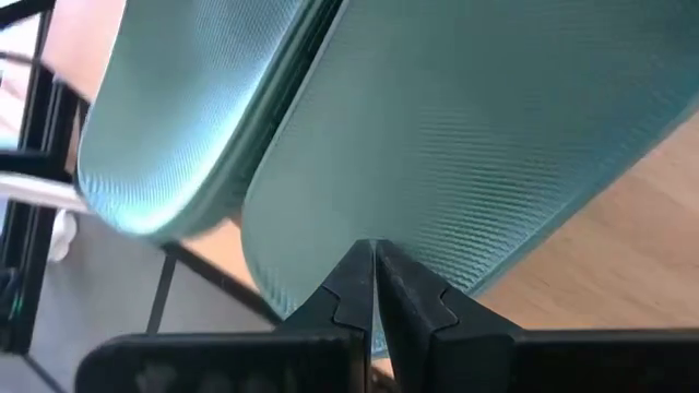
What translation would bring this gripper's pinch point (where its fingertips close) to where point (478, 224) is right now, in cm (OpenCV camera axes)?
(3.0, -1.0, 0.2)

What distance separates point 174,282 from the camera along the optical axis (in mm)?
1573

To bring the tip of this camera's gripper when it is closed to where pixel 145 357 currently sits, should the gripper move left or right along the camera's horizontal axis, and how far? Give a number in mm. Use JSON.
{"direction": "left", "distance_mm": 30}

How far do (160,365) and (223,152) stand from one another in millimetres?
130

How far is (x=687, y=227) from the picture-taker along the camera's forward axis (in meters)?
0.20

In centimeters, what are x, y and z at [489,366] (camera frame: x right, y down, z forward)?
(1.6, 2.0, 4.1)

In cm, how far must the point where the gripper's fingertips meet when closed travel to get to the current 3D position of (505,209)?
4.1

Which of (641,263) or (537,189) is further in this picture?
(641,263)

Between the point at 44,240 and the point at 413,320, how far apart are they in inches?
23.69

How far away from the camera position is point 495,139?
11.4 centimetres

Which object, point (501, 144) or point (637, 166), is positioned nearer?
point (501, 144)

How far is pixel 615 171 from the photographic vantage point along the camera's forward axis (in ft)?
0.33

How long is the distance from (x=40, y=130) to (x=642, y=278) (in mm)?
625

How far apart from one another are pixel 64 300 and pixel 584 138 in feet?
8.33

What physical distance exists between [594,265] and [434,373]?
216 millimetres

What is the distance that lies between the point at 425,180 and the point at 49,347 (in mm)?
2739

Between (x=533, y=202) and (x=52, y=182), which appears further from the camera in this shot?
(x=52, y=182)

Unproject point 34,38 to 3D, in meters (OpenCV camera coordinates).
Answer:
(-0.390, -0.195, 0.438)

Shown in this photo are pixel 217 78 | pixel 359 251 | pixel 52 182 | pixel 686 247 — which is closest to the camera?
pixel 359 251

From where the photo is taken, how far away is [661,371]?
0.04 m

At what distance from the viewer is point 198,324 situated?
4.972 ft

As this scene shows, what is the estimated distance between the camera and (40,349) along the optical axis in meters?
2.07

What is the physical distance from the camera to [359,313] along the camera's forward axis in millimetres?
64

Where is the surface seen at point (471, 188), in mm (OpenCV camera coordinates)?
(40, -2, 114)

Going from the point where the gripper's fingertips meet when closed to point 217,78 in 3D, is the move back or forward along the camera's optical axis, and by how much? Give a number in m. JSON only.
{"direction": "forward", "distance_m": 0.051}

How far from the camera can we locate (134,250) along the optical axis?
5.515ft

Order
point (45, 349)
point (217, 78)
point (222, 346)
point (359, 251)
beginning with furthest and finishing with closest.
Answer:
point (45, 349)
point (217, 78)
point (359, 251)
point (222, 346)
